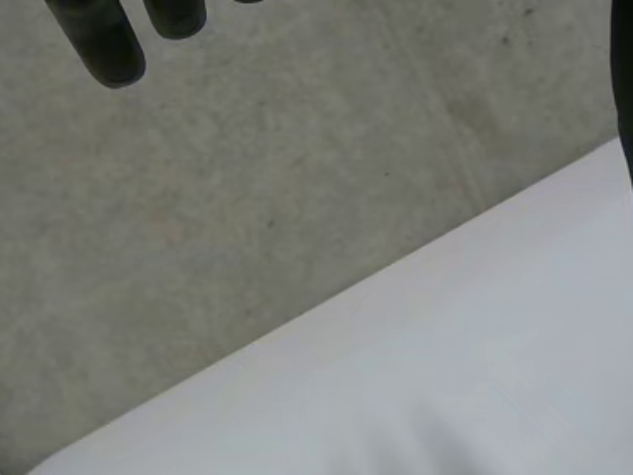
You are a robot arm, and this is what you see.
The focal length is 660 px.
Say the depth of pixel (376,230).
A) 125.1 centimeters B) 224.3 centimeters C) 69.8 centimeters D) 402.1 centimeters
C

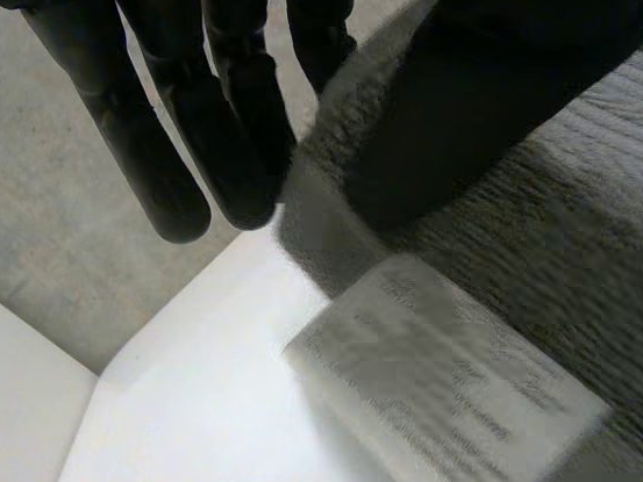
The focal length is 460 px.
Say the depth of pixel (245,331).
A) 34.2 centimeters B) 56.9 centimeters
A

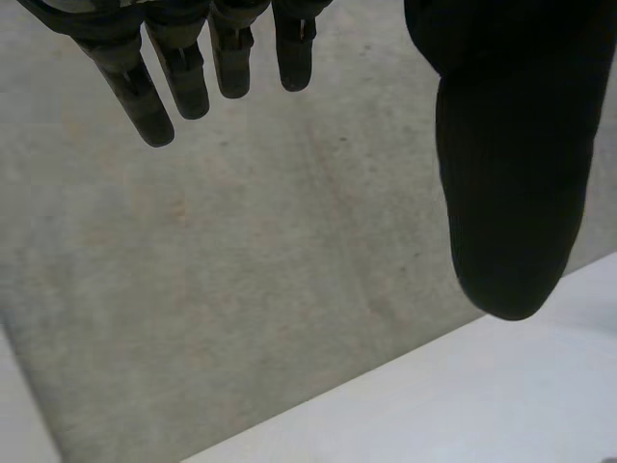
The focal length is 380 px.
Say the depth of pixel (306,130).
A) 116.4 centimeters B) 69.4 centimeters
B

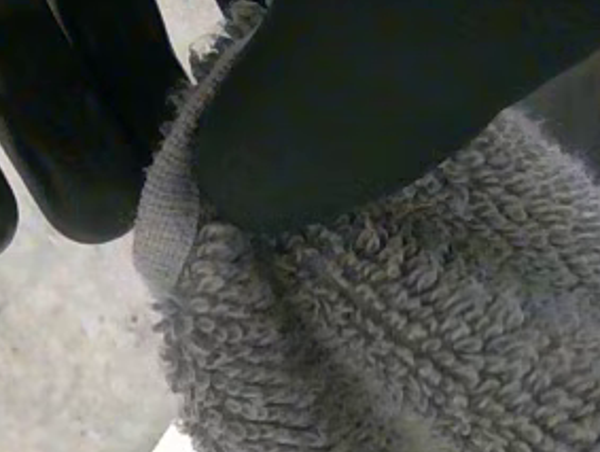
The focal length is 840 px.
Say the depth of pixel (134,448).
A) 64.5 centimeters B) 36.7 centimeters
A

